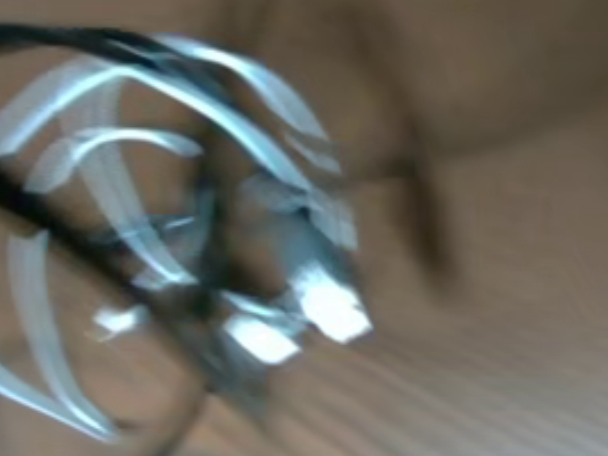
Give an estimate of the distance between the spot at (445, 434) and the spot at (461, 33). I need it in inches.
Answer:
4.6 in
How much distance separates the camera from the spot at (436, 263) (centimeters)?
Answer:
20.9 cm
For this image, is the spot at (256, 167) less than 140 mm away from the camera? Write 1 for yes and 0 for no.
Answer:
0
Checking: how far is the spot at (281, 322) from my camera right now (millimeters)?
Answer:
246 mm
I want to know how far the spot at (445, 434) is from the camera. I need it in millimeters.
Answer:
195 mm
